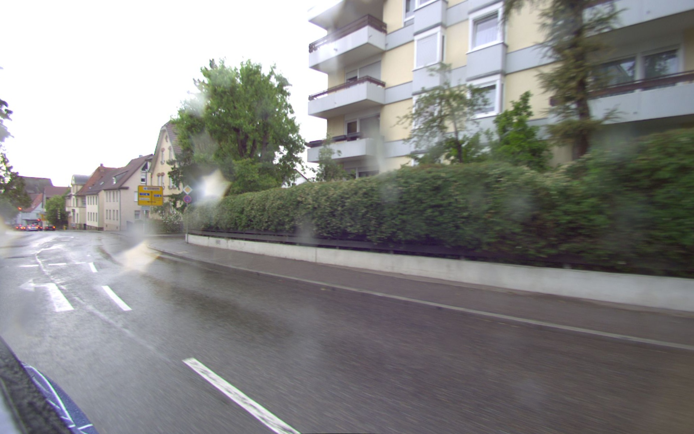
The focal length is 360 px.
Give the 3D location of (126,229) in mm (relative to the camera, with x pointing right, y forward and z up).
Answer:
(-31337, 52542, -2000)

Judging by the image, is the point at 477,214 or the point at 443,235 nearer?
the point at 477,214

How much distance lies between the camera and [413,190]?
26.6 ft

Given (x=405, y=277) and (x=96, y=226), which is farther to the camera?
(x=96, y=226)

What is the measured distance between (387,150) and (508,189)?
12427 millimetres

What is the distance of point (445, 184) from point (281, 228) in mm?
7077

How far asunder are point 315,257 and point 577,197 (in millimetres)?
7225

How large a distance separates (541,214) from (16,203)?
57934mm

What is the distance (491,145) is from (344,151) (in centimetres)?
771

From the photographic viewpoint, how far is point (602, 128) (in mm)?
7278

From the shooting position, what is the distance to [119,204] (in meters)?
57.6

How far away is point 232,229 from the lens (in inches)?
611

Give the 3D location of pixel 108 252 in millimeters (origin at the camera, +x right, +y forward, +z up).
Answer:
(-12641, 19521, -1928)

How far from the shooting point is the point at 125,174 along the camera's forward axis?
61.6 meters

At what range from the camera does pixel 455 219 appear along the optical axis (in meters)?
7.47

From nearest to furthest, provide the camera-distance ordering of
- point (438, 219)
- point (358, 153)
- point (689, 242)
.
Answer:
point (689, 242)
point (438, 219)
point (358, 153)

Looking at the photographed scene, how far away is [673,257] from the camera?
533 cm

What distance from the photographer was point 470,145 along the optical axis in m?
11.5

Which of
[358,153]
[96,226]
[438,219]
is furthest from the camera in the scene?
[96,226]

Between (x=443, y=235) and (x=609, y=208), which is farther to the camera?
(x=443, y=235)

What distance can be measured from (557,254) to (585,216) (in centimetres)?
76

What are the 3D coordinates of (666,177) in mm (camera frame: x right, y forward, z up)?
(4623, 5135, 532)

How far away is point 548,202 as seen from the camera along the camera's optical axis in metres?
6.57
